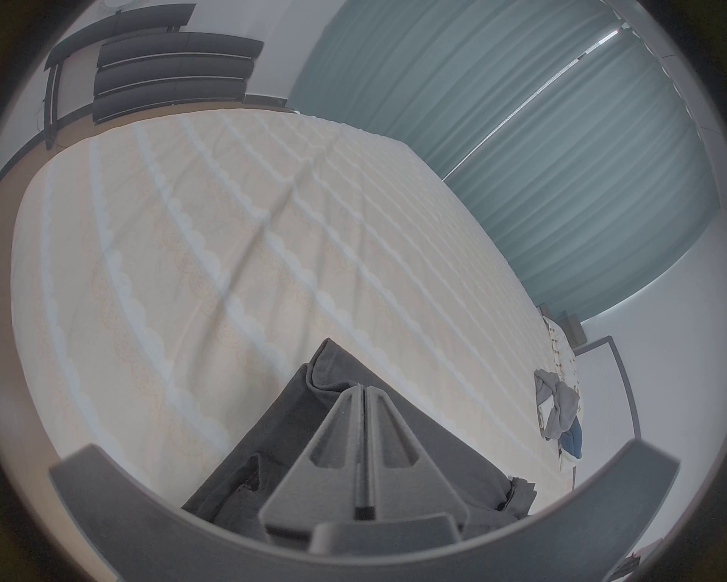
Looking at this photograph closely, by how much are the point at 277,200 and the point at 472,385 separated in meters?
0.396

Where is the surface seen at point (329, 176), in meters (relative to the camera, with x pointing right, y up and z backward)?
(-0.059, 0.209, -0.325)

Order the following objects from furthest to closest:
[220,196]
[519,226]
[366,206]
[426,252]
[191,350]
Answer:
[519,226] → [426,252] → [366,206] → [220,196] → [191,350]

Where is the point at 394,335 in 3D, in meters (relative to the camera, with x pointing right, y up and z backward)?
(0.040, -0.054, -0.235)

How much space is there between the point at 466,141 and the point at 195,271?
1.574m

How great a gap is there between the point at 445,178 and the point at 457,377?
142.2 centimetres

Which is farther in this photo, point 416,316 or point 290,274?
point 416,316

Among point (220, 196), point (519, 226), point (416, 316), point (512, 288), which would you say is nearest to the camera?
point (220, 196)

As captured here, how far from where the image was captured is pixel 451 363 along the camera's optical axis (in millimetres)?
272

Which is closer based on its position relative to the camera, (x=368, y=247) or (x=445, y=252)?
(x=368, y=247)

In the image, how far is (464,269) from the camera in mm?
467

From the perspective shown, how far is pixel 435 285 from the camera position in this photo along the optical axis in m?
0.344

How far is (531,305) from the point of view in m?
0.924

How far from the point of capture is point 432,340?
27.1cm

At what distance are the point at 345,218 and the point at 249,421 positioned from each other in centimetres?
27.3

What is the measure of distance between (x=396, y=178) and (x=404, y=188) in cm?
4.0

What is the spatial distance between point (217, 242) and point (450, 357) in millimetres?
334

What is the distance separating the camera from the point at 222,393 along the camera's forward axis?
11.4 centimetres

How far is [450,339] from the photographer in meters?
0.297

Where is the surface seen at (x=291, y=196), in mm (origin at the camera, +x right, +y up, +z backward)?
(-97, 131, -245)

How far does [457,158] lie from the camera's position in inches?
43.71

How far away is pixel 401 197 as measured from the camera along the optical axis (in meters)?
0.454

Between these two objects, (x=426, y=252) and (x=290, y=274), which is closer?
(x=290, y=274)
